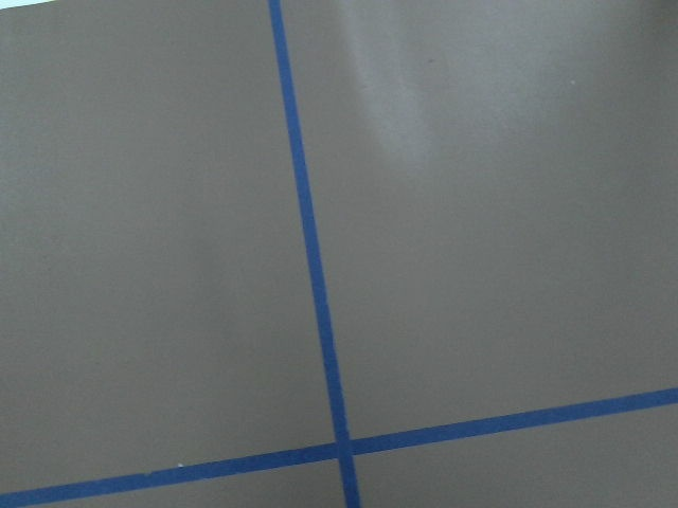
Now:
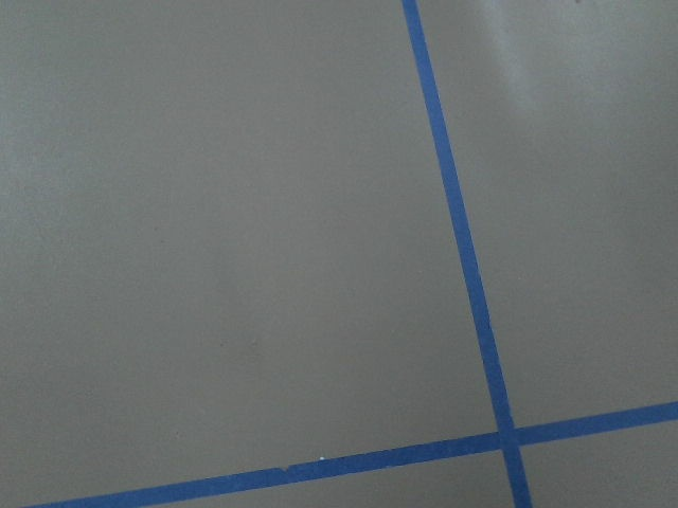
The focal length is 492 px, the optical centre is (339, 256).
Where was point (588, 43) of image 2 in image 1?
[436, 98]
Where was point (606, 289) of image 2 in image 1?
[437, 316]
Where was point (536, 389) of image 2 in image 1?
[370, 405]
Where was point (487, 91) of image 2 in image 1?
[345, 140]
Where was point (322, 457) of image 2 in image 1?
[181, 464]
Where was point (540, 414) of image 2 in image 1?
[373, 426]
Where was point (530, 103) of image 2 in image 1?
[381, 151]
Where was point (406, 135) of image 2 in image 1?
[272, 179]
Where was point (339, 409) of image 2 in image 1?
[199, 422]
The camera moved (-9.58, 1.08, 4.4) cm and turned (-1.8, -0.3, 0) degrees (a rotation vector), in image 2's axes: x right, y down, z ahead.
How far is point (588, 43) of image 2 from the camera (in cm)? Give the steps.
Same point in image 1: (436, 98)
Lens distortion: small
Without the rotation = (436, 98) rotated by (1.8, 0.3, 0) degrees = (440, 81)
Disparity in x = 440 − 588 = -148 px
Pixels from centre = 440 − 339 = 101 px
Depth = (focal length × move right − pixels from centre × move ahead) ÷ disparity = (492 × (-9.58) − 101 × 4.4) ÷ (-148) = (-4713.36 − 444.4) ÷ (-148) = -5157.76 ÷ (-148) = 34.8 cm
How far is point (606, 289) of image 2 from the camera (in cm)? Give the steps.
Same point in image 1: (437, 316)
Lens distortion: small
Without the rotation = (437, 316) rotated by (1.8, 0.3, 0) degrees = (439, 300)
Disparity in x = 439 − 606 = -167 px
Pixels from centre = 439 − 339 = 100 px
Depth = (focal length × move right − pixels from centre × move ahead) ÷ disparity = (492 × (-9.58) − 100 × 4.4) ÷ (-167) = (-4713.36 − 440) ÷ (-167) = -5153.36 ÷ (-167) = 30.9 cm
